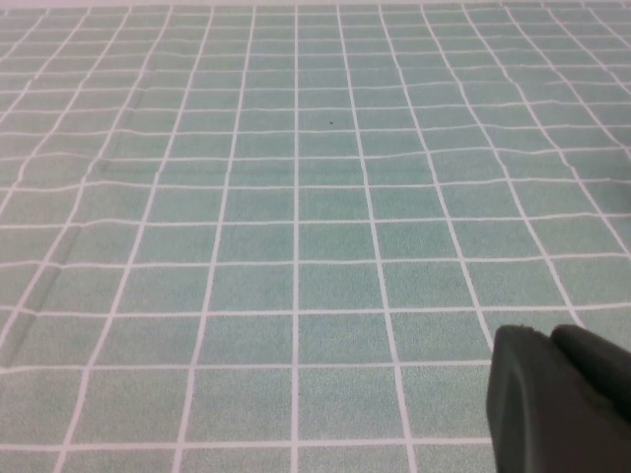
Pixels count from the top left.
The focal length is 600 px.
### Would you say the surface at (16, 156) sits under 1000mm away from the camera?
yes

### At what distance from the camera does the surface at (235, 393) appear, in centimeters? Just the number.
28.2

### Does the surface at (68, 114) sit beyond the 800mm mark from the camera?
no

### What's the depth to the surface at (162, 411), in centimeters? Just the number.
27.5

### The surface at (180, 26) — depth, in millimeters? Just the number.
663

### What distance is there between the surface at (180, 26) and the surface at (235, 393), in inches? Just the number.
19.9

